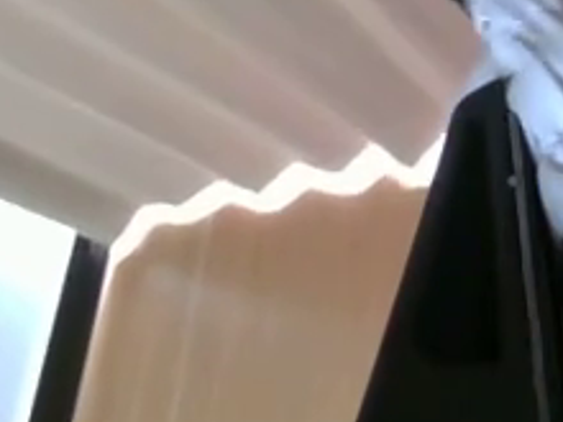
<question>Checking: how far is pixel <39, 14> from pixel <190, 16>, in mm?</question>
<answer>Close to 195 millimeters.</answer>
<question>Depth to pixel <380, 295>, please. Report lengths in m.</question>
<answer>Roughly 1.518 meters.</answer>
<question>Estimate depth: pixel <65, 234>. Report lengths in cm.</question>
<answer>191.1 centimeters from the camera.</answer>
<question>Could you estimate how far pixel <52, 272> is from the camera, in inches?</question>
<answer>I'd estimate 74.6 inches.</answer>
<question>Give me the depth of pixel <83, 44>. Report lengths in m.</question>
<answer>About 1.207 meters from the camera.</answer>
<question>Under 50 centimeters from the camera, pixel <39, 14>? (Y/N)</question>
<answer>N.</answer>
